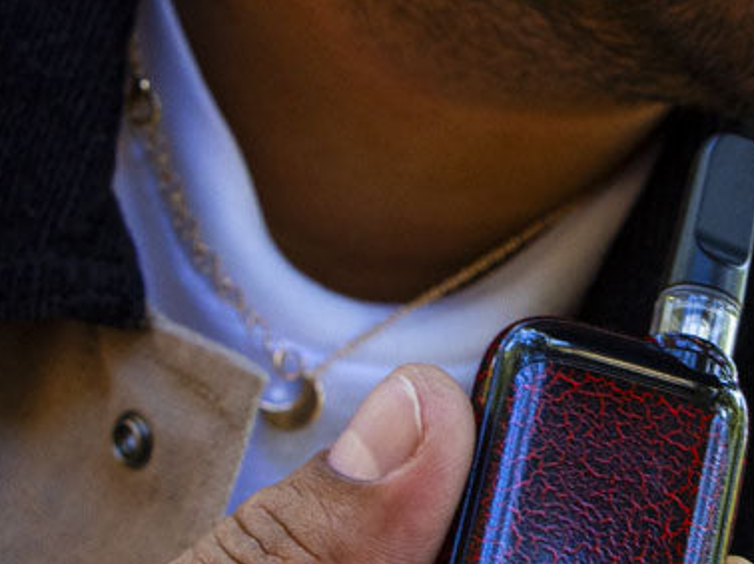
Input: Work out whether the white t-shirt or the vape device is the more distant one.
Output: the white t-shirt
